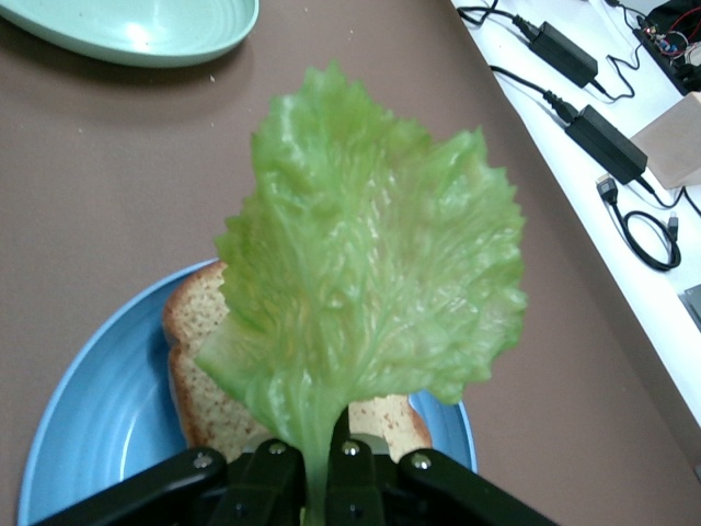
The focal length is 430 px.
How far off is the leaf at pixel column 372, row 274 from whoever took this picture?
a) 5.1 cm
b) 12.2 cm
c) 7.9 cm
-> b
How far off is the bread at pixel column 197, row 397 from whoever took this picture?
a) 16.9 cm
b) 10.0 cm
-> a
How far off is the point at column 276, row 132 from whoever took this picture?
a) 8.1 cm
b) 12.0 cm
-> b
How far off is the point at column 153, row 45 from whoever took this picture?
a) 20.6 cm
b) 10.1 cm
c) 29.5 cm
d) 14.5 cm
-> c
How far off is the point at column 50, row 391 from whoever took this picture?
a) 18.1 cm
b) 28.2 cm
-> a
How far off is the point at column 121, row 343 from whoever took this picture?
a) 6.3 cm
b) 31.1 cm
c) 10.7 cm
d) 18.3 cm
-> d
